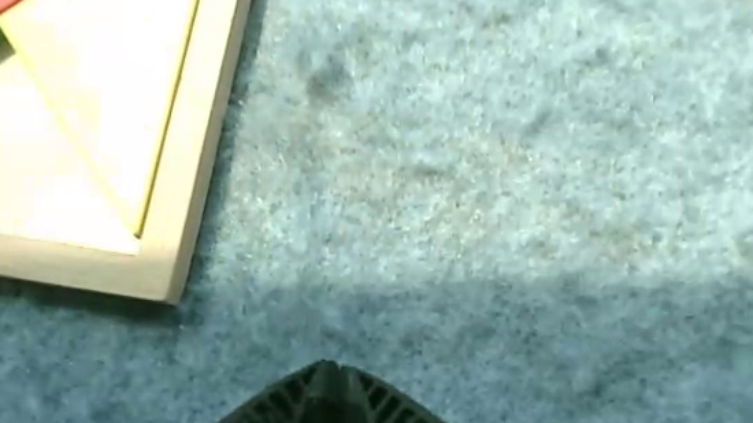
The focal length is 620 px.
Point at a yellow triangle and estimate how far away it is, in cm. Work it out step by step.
Pixel: (103, 36)
Edges: (11, 44), (175, 85)
Size in pixels = √((175 − 11)² + (85 − 44)²) = 169 px
Physical size ≈ 4.3 cm
Depth = focal length × physical size / size in pixels = 620 × 4.3 / 169 = 15.8 cm
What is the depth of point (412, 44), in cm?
15.4
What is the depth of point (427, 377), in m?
0.14
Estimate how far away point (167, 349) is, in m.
0.14
